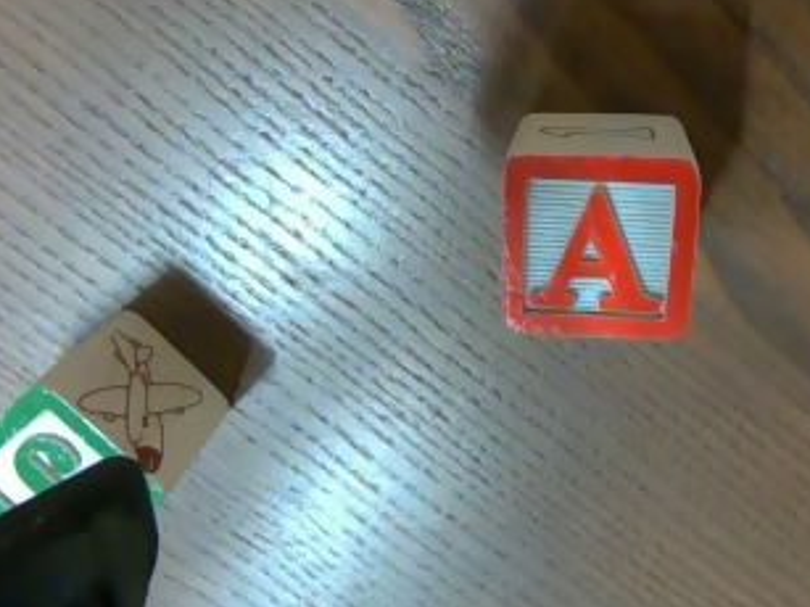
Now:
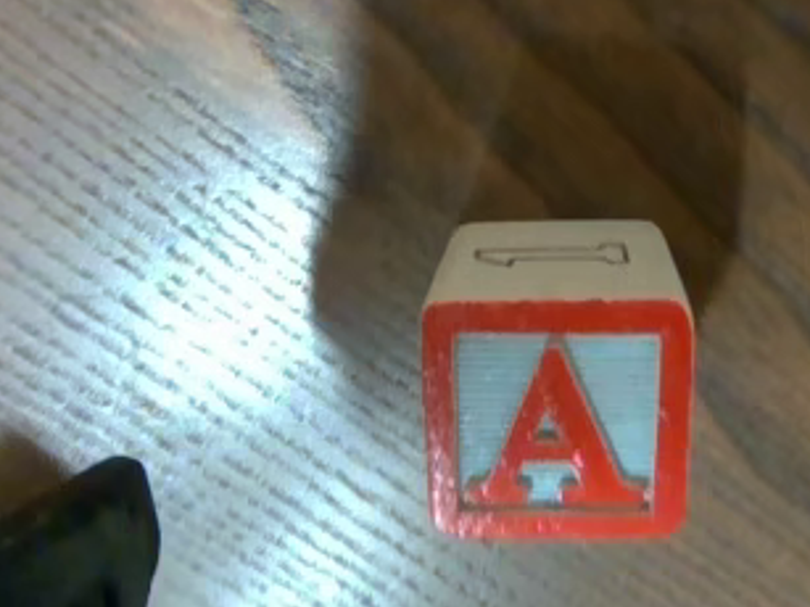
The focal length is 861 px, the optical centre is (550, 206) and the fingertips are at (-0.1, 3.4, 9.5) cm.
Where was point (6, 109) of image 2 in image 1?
[185, 13]
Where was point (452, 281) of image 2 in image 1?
[525, 143]
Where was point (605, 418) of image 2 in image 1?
[633, 247]
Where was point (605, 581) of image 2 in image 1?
[625, 405]
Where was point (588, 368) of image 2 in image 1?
[622, 209]
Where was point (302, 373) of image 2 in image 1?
[397, 227]
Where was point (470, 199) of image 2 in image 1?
[536, 93]
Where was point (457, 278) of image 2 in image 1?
[529, 142]
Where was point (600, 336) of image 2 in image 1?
[632, 185]
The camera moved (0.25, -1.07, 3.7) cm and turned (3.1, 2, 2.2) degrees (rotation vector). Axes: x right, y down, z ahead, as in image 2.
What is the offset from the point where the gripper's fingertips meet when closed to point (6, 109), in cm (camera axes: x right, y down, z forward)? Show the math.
Same point in image 1: (185, 13)
Lens distortion: small
Corrected for the turn = (185, 13) rotated by (-3.1, -2, -2.2) degrees = (147, 73)
Disparity in x = 147 - 6 = 141 px
Pixels from centre = 147 - 550 = -403 px
Depth = (focal length * move right - pixels from centre * move ahead) / disparity = (861 * 0.25 - (-403) * 3.7) / 141 = (215.25 - (-1491.1)) / 141 = 1706.35 / 141 = 12.1 cm
Right of the camera = (x - centre x) * depth / focal length = (6 - 550) * 12.1 / 861 = -7.6 cm
Down from the camera = (y - centre y) * depth / focal length = (109 - 206) * 12.1 / 861 = -1.4 cm
Offset = (right, down, depth) - fingertips = (-7.6, -1.4, 12.1) - (-0.1, 3.4, 9.5) = (-7.5, -4.8, 2.6) cm
Between the fingers? no
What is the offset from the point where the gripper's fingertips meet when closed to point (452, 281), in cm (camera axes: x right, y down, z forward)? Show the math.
Same point in image 1: (525, 143)
Lens distortion: small
Corrected for the turn = (525, 143) rotated by (-3.1, -2, -2.2) degrees = (493, 191)
Disparity in y = 191 - 281 = -90 px
Pixels from centre = 191 - 206 = -15 px
Depth = (focal length * move down - pixels from centre * move ahead) / disparity = (861 * (-1.07) - (-15) * 3.7) / (-90) = (-921.27 - (-55.5)) / (-90) = -865.77 / (-90) = 9.6 cm
Right of the camera = (x - centre x) * depth / focal length = (452 - 550) * 9.6 / 861 = -1.1 cm
Down from the camera = (y - centre y) * depth / focal length = (281 - 206) * 9.6 / 861 = 0.8 cm
Offset = (right, down, depth) - fingertips = (-1.1, 0.8, 9.6) - (-0.1, 3.4, 9.5) = (-1.0, -2.6, 0.1) cm
Between the fingers? no
